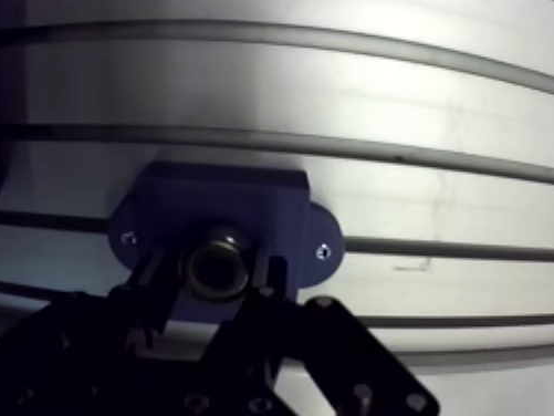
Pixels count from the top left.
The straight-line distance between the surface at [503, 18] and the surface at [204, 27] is 143 millimeters.
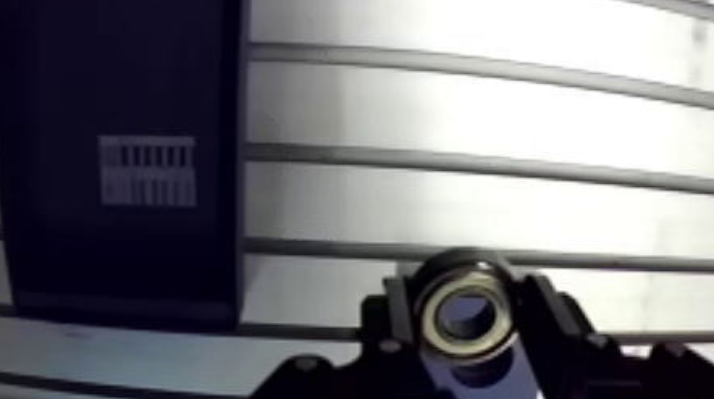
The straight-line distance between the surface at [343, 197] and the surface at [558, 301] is 170 millimeters.
